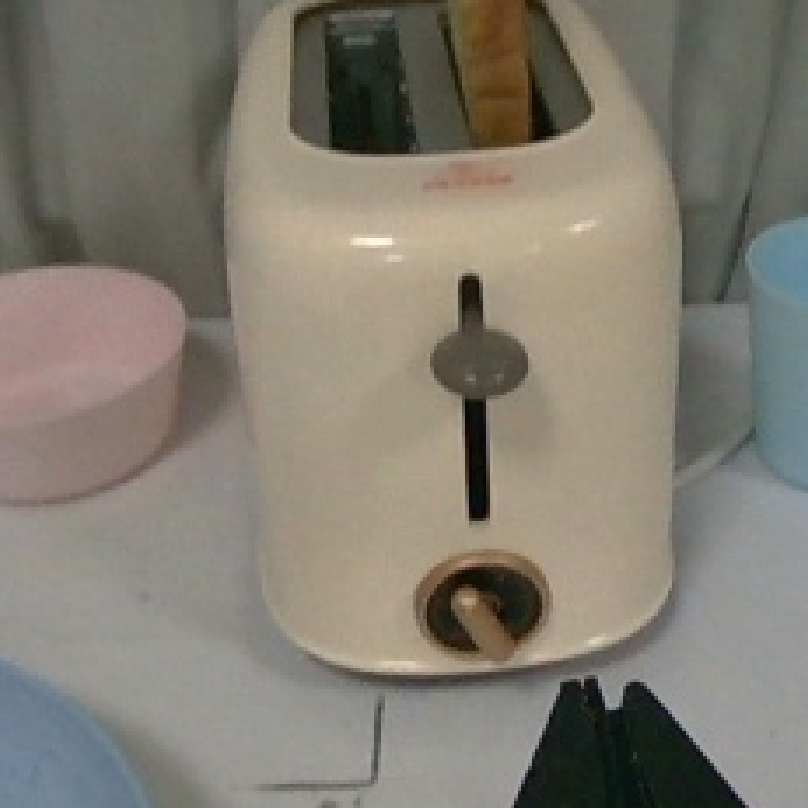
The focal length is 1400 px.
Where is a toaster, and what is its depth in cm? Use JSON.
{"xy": [452, 309], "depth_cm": 36.3}
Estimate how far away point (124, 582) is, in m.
0.495
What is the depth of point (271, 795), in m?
0.408
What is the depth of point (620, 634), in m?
0.430
